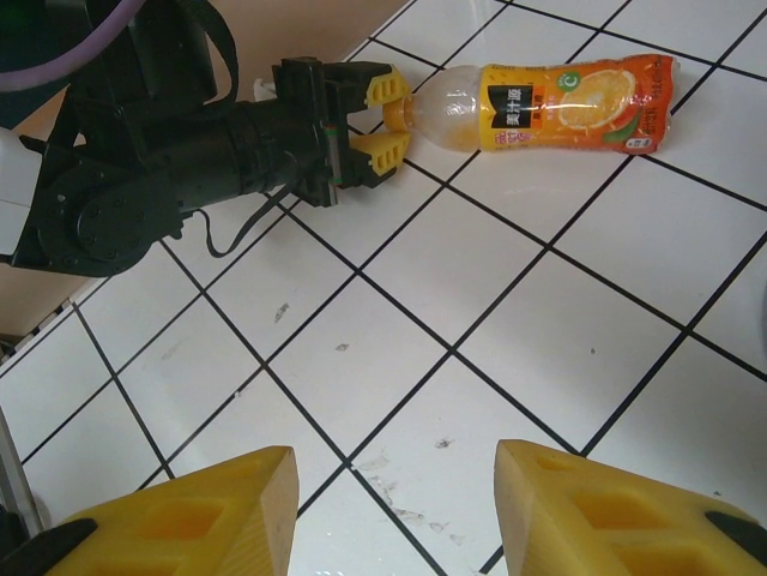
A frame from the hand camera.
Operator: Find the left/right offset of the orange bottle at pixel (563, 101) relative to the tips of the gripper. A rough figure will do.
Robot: Right 12 cm.
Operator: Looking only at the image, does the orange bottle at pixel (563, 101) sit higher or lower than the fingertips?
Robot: Higher.
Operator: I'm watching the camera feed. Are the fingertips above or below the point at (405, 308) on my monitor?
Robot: Below.
